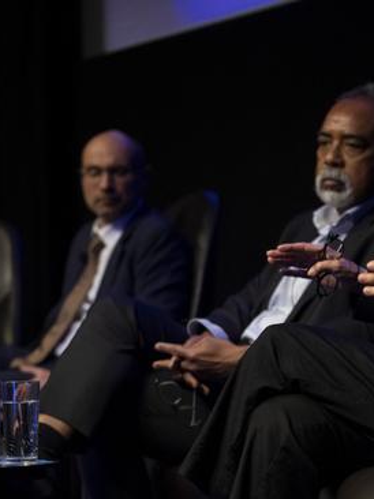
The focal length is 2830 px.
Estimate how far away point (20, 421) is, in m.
5.715
